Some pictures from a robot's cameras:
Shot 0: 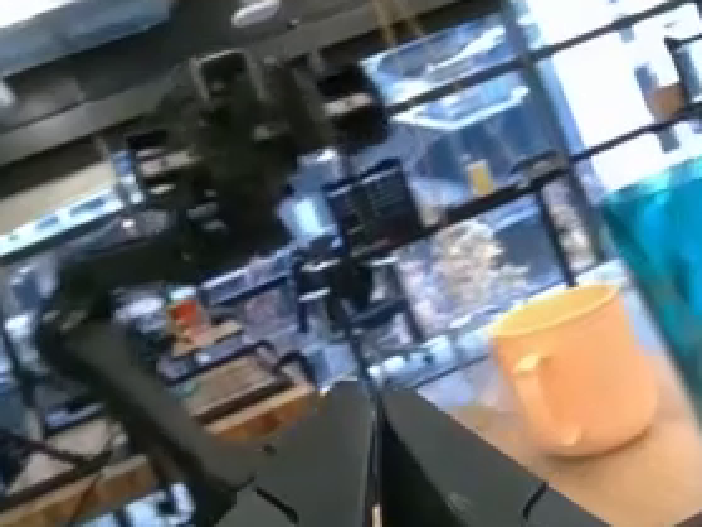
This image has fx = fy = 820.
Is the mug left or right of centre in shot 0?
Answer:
right
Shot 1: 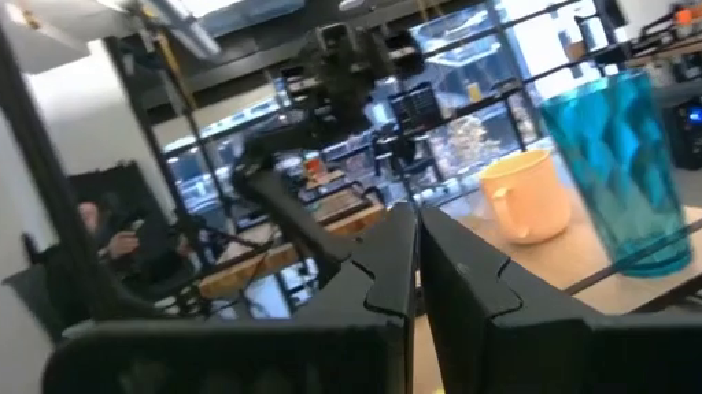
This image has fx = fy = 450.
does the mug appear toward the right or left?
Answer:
right
